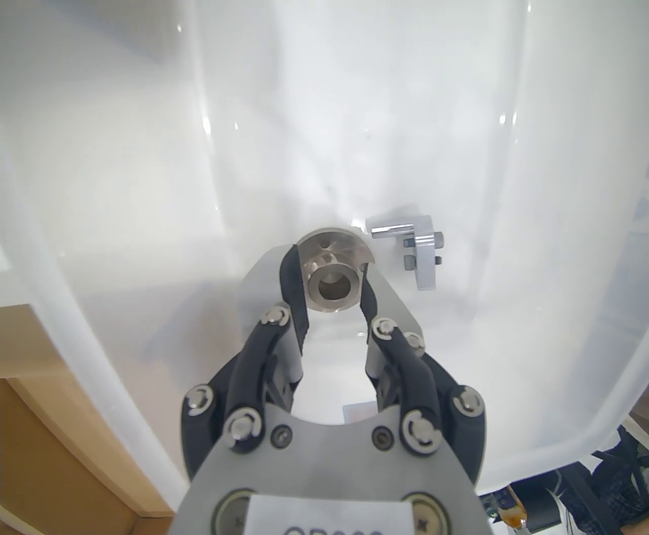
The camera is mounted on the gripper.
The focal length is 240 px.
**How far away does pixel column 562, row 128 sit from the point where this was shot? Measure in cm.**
About 13.1 cm from the camera.

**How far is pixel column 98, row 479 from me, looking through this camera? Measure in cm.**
Somewhere near 23.1 cm.

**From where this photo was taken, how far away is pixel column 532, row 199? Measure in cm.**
14.8 cm from the camera.

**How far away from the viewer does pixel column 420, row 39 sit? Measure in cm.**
Close to 11.0 cm.

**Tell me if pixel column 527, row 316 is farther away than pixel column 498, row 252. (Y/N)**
Y.

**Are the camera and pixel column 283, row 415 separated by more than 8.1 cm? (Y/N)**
N.

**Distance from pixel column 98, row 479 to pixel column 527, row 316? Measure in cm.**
Roughly 44.5 cm in a straight line.

